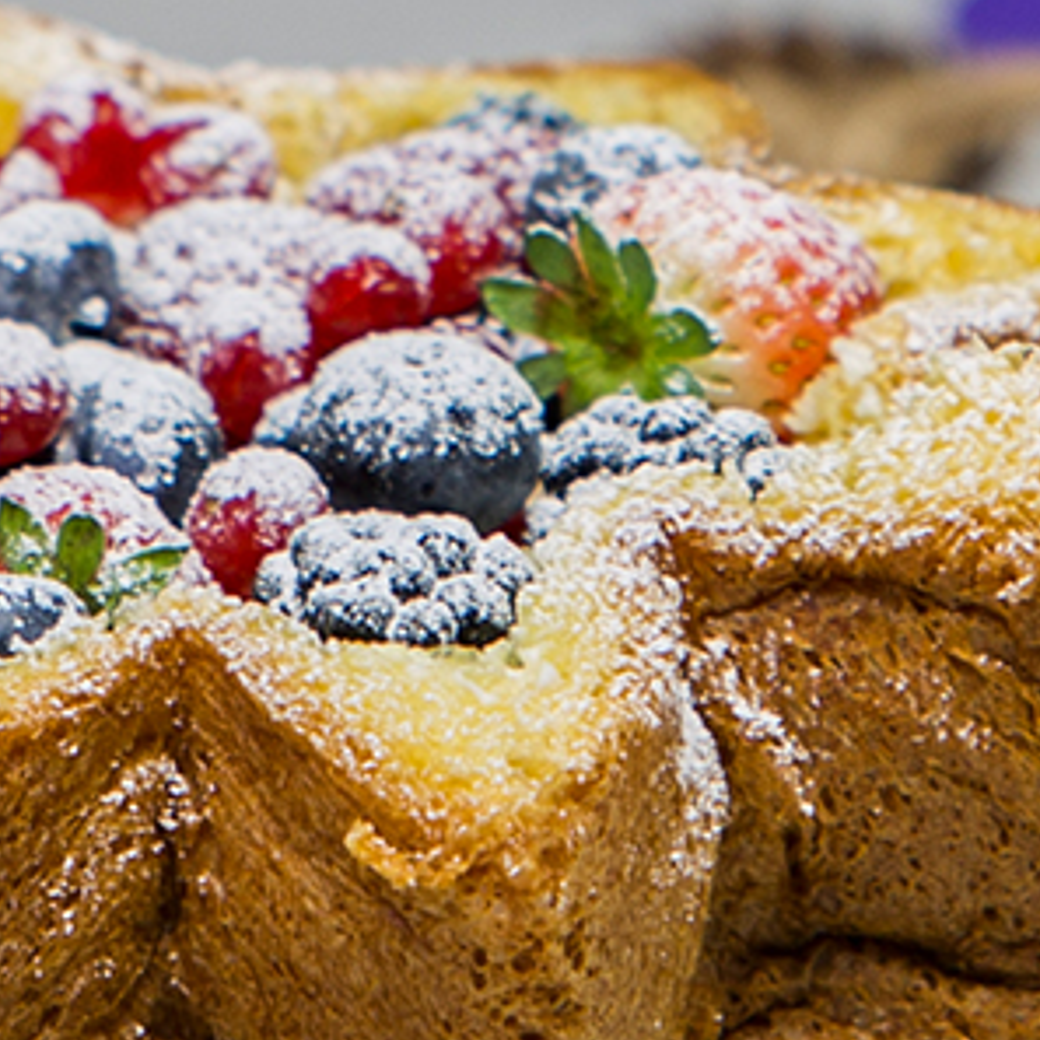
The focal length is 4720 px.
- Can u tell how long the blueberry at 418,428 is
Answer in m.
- 0.020 m.
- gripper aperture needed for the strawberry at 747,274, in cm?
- 2.1 cm.
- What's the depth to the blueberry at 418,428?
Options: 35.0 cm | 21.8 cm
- 35.0 cm
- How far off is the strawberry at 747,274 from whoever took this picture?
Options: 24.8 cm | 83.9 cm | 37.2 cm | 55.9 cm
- 37.2 cm
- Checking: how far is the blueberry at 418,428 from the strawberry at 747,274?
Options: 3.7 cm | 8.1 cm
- 3.7 cm
